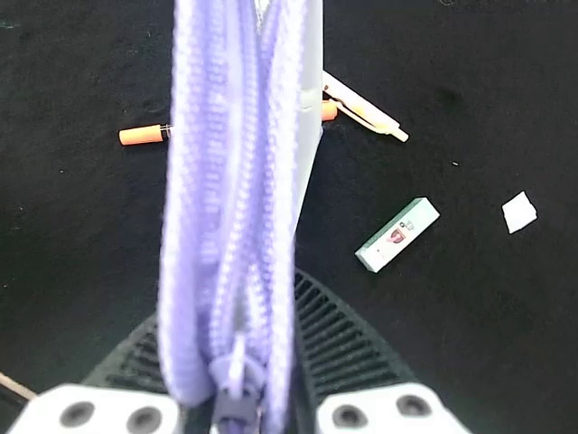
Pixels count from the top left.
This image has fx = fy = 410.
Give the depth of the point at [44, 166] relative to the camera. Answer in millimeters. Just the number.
267
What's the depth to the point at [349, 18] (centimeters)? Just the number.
28.6
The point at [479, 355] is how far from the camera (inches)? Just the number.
11.6
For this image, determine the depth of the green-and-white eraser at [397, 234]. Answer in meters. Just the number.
0.279
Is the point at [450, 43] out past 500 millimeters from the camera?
no
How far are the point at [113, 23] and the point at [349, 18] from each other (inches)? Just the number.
6.3
